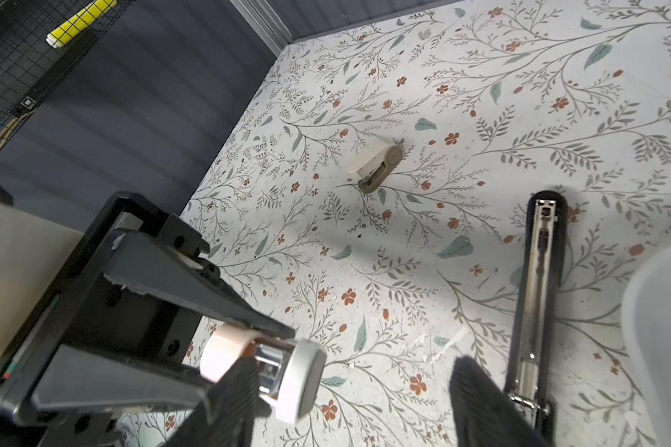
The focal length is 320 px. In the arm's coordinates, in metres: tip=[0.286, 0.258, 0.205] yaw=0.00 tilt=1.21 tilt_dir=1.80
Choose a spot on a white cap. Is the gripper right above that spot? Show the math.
White cap: pixel (299, 378)
Where the gripper would land: (493, 426)
Offset right in the image ≈ -0.028 m
Offset up in the image ≈ 0.004 m
Image right, in the arm's axes = (cos(yaw), sin(yaw)) = (cos(0.00), sin(0.00)) = (1.000, 0.000)
Image up, in the arm's axes = (-sin(yaw), cos(yaw)) = (0.000, 1.000)
Move = offset right × image right + offset up × image up = -0.028 × (1.000, 0.000) + 0.004 × (0.000, 1.000) = (-0.028, 0.004) m
Goal = tip + move = (0.286, 0.258) + (-0.028, 0.004) = (0.258, 0.262) m
Length of the move = √((-0.028)² + 0.004²) = 0.028 m
Lined up (within 0.02 m)? 0.028 ≥ 0.02, so no
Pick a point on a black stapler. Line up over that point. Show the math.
Black stapler: pixel (540, 290)
Where the gripper would land: (493, 426)
Offset right in the image ≈ 0.058 m
Offset up in the image ≈ 0.070 m
Image right, in the arm's axes = (cos(yaw), sin(yaw)) = (cos(0.00), sin(0.00)) = (1.000, 0.000)
Image up, in the arm's axes = (-sin(yaw), cos(yaw)) = (0.000, 1.000)
Move = offset right × image right + offset up × image up = 0.058 × (1.000, 0.000) + 0.070 × (0.000, 1.000) = (0.058, 0.070) m
Goal = tip + move = (0.286, 0.258) + (0.058, 0.070) = (0.344, 0.328) m
Length of the move = √(0.058² + 0.070²) = 0.091 m
Lined up already (within 0.02 m)? 0.091 ≥ 0.02, so no
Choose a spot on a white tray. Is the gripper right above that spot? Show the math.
White tray: pixel (657, 309)
Where the gripper would land: (493, 426)
Offset right in the image ≈ 0.111 m
Offset up in the image ≈ 0.044 m
Image right, in the arm's axes = (cos(yaw), sin(yaw)) = (cos(0.00), sin(0.00)) = (1.000, 0.000)
Image up, in the arm's axes = (-sin(yaw), cos(yaw)) = (0.000, 1.000)
Move = offset right × image right + offset up × image up = 0.111 × (1.000, 0.000) + 0.044 × (0.000, 1.000) = (0.111, 0.044) m
Goal = tip + move = (0.286, 0.258) + (0.111, 0.044) = (0.397, 0.302) m
Length of the move = √(0.111² + 0.044²) = 0.119 m
Lined up (within 0.02 m)? 0.119 ≥ 0.02, so no
